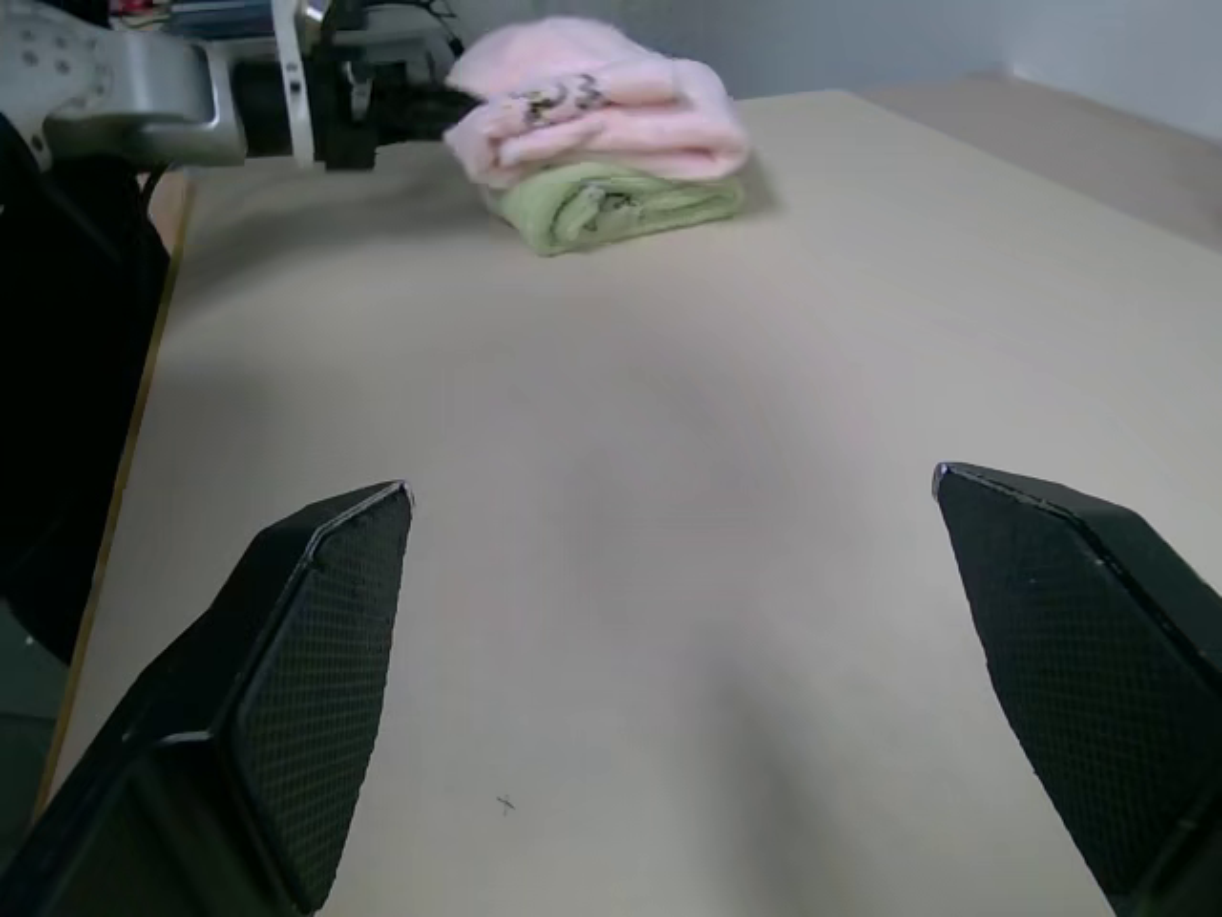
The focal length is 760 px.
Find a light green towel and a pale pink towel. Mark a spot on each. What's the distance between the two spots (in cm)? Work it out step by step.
Light green towel: at (566, 209), depth ≈ 44.4 cm
Pale pink towel: at (569, 90), depth ≈ 43.2 cm
Difference in the image plane ≈ 6.5 cm
Depth difference = 44.4 - 43.2 = 1.2 cm
Distance = √(difference in the image plane² + depth difference²) = √(6.5² + 1.2²) = 6.6 cm
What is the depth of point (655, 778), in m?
0.202
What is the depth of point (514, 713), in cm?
22.1
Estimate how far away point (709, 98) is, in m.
0.455
